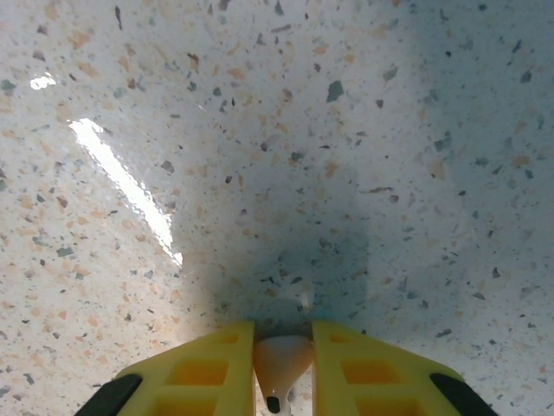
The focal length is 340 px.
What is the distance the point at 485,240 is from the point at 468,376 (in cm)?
4.6

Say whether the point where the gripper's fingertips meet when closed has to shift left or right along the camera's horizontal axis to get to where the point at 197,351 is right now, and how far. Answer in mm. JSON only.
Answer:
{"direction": "left", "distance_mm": 19}

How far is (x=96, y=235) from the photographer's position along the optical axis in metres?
0.081

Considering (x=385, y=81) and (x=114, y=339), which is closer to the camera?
(x=385, y=81)

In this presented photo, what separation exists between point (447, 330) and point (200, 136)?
0.084m

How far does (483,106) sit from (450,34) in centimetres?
1.7

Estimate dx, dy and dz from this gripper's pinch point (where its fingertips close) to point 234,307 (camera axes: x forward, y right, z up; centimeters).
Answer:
(-0.3, -1.3, 0.9)

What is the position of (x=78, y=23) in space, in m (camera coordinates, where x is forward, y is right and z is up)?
(0.065, -0.039, 0.036)

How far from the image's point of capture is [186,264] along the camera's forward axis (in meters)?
0.085

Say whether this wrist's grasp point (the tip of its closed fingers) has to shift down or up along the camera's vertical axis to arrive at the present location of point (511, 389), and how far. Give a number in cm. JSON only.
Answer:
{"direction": "down", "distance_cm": 2.0}

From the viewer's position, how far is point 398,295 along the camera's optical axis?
9.0 cm

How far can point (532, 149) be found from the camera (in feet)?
0.251

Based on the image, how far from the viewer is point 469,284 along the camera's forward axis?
0.089 metres

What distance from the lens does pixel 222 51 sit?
6.8cm

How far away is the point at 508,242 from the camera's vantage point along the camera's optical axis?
0.085 m

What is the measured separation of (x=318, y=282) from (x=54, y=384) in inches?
3.26

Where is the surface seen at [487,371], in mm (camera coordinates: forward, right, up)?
(100, 63, -48)

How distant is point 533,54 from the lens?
0.069m

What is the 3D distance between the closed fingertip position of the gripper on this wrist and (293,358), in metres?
0.007

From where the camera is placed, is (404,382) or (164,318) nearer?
(404,382)

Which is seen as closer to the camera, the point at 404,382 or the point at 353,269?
the point at 404,382

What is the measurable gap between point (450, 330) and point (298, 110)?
0.074 m

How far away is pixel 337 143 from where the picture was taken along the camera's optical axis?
0.075 m

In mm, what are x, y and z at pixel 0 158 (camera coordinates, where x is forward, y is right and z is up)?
(74, -61, 12)

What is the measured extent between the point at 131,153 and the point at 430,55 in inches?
2.63
